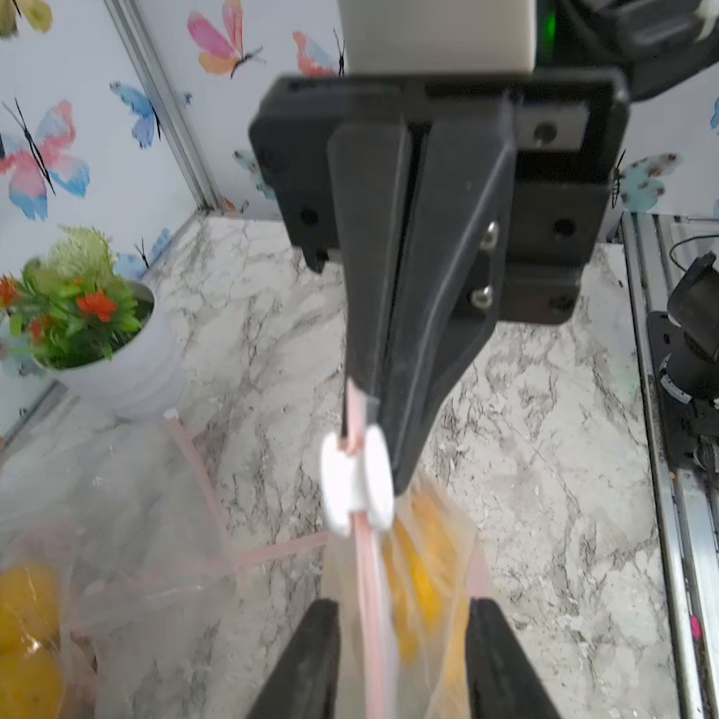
### hand lined up w/ the white slider near x=357, y=482 to within 0.02 m? Return a boolean.
False

